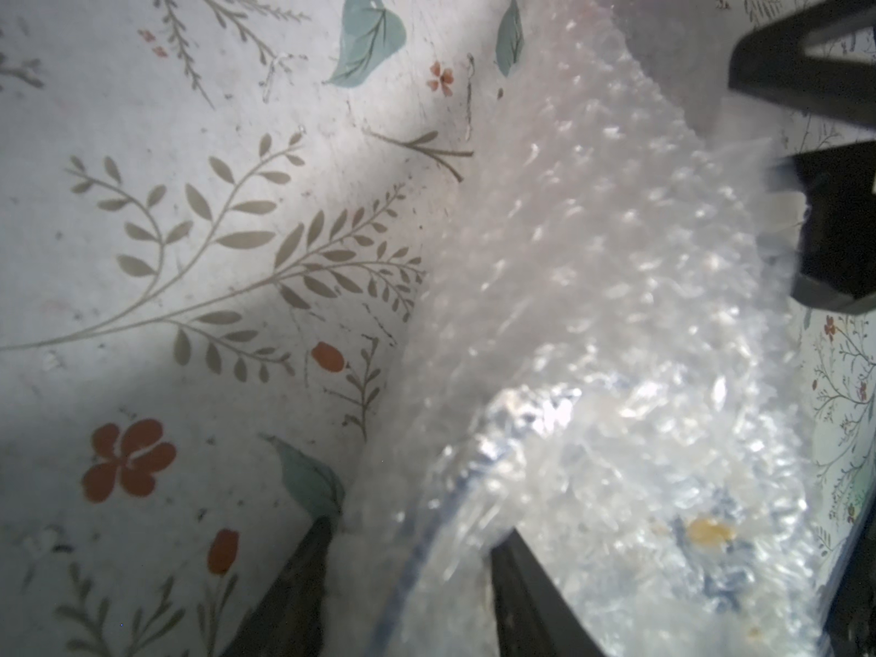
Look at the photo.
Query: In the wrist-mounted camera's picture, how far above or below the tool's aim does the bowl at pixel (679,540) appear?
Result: down: 1.1 centimeters
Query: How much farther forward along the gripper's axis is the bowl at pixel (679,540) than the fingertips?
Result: ~0.7 centimeters
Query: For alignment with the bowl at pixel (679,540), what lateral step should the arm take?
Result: right: 7.9 centimeters
